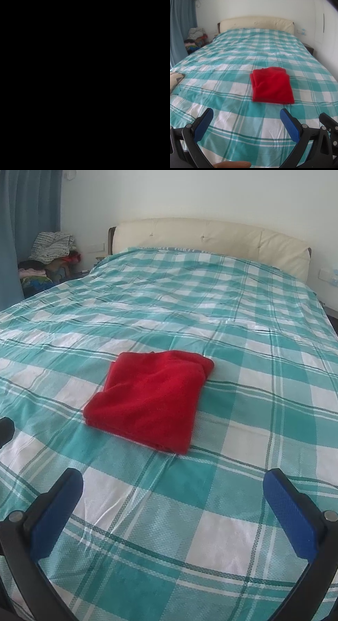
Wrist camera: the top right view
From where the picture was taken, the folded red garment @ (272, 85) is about 13.5 inches away.
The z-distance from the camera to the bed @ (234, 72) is 18.3 inches.
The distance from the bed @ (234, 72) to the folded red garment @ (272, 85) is 9.5 inches.
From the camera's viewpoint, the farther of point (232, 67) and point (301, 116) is point (232, 67).
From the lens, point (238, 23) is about 51.1 inches away.
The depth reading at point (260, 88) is 13.0 inches.
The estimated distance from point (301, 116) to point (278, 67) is 11.9 inches.
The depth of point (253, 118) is 10.6 inches.
